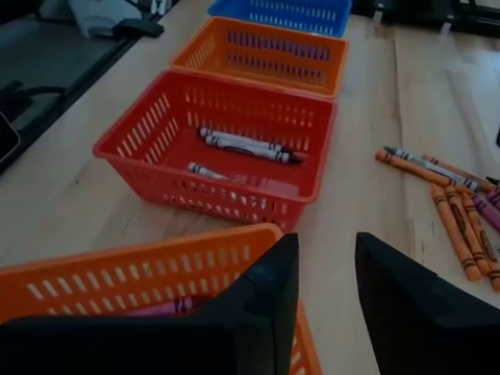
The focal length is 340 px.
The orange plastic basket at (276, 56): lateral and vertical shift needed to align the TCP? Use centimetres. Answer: 2.9 cm to the left, 6.1 cm up
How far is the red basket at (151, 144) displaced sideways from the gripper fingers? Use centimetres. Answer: 12.6 cm to the left
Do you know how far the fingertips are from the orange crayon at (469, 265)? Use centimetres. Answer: 18.9 cm
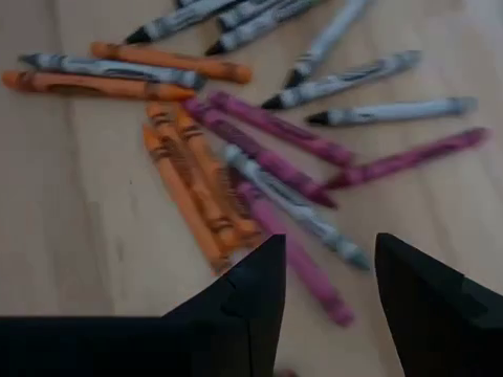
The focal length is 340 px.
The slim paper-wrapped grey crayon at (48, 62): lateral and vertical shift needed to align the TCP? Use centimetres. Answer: 13.6 cm to the left, 5.6 cm up
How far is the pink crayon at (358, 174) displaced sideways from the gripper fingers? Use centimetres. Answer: 1.9 cm to the right
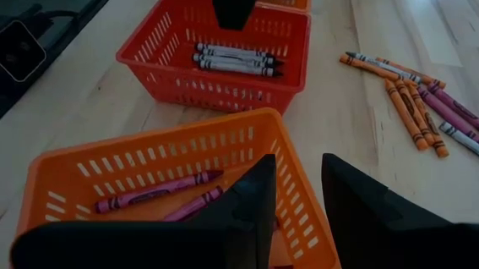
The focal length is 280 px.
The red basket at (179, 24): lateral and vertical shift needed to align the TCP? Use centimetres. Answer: 11.1 cm to the left, 4.6 cm up
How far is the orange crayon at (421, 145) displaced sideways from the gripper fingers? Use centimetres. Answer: 13.2 cm to the right
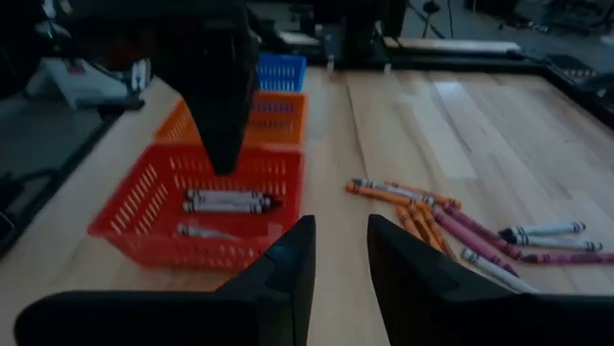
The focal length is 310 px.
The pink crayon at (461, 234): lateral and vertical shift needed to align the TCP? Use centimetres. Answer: 13.5 cm to the right, 10.2 cm down
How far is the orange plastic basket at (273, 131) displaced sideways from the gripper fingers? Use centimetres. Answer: 5.8 cm to the left
